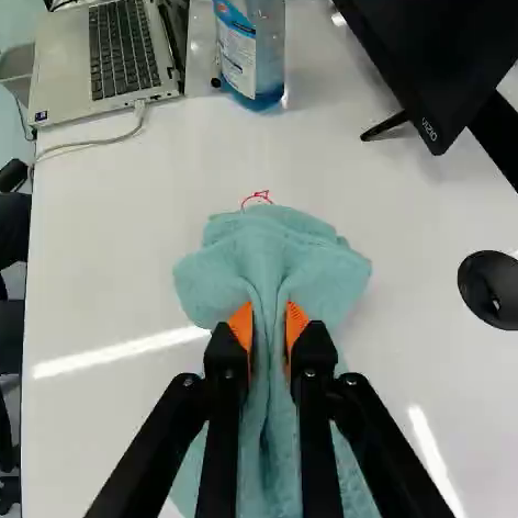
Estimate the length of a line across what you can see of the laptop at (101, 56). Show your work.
Physical size ≈ 25.3 cm
Opposite edges: (33, 73), (186, 37)
Size in the image = √((186 − 33)² + (73 − 37)²) = 157 px
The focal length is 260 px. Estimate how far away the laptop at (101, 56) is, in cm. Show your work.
Depth = focal length × physical size / size in the image = 260 × 25.3 / 157 = 41.9 cm
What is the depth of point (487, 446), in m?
0.23
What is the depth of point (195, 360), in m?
0.26
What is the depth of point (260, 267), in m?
0.20
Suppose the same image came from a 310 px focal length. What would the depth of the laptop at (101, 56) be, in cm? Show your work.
Depth = focal length × physical size / size in the image = 310 × 25.3 / 157 = 50.0 cm
